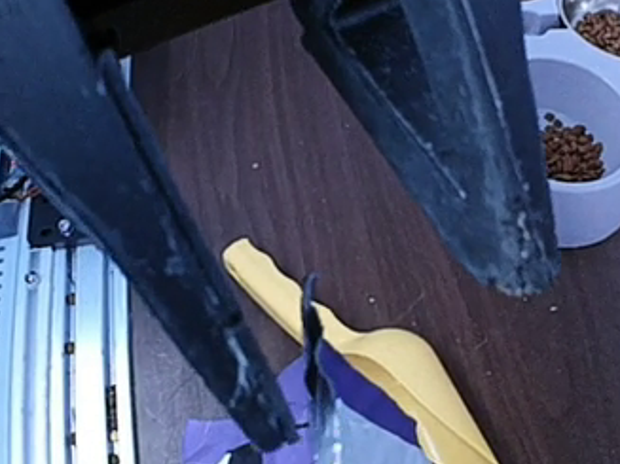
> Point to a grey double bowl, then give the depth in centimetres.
(607, 209), 42.4 centimetres
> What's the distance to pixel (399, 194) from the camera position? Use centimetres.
47.5
